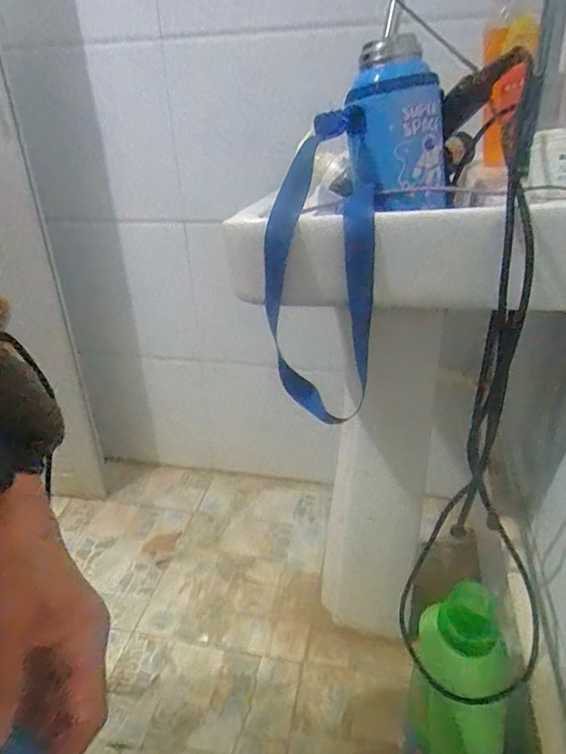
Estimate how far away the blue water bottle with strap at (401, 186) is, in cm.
48.3
